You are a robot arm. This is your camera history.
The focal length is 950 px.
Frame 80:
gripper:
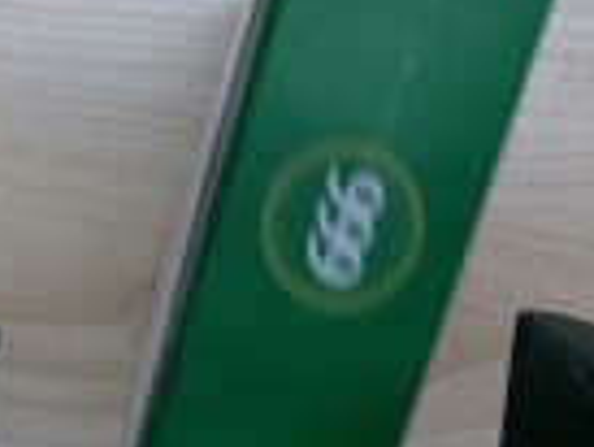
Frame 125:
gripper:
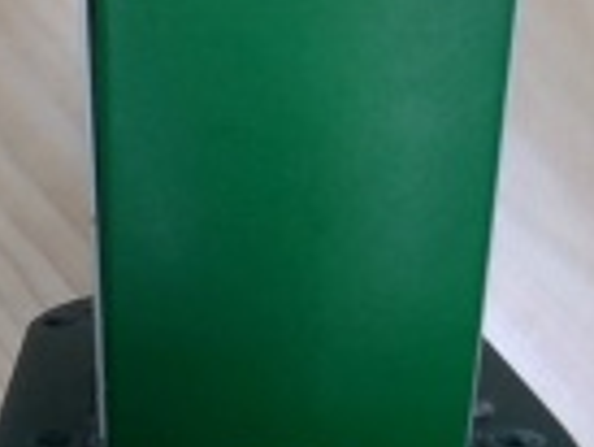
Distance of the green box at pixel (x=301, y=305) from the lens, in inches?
2.9 inches
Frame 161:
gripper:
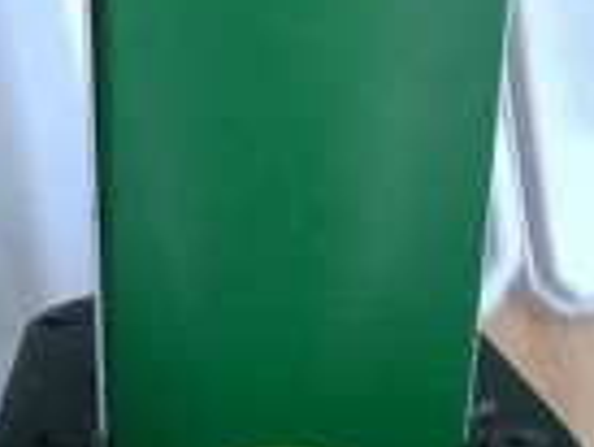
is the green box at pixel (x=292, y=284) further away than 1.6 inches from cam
Yes
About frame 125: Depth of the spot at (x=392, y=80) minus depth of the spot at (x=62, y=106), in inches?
-7.7 inches
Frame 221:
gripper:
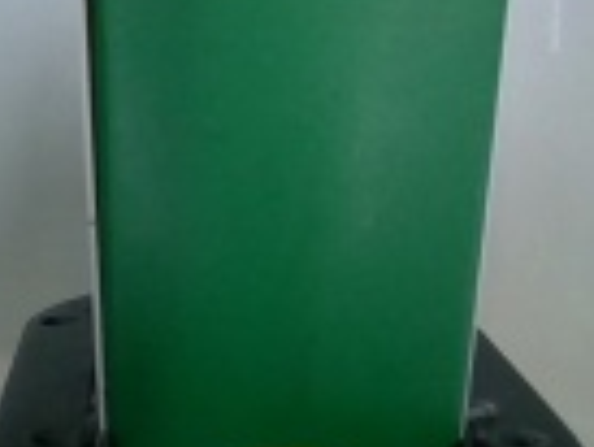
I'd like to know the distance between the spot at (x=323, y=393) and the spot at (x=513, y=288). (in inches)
9.3 inches
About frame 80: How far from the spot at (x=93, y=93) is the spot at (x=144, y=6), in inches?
1.0 inches
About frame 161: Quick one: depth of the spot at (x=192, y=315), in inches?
2.9 inches
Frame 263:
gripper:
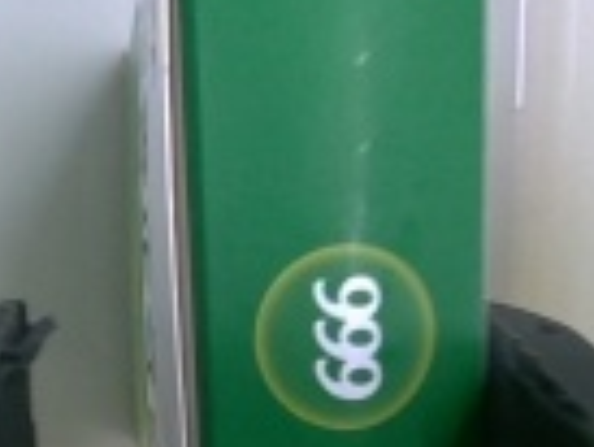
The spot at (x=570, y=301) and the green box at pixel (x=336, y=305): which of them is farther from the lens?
The spot at (x=570, y=301)
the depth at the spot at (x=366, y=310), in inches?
3.1 inches
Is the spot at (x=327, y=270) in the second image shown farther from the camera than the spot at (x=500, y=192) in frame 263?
No
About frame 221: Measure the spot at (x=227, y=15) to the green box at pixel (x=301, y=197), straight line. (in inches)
0.6 inches
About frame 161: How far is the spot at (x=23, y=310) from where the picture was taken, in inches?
13.9 inches
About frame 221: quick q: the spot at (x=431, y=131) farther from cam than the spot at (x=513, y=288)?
No
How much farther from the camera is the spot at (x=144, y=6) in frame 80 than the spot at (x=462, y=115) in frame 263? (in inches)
6.2 inches
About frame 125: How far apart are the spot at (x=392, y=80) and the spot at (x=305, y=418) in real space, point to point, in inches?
1.1 inches
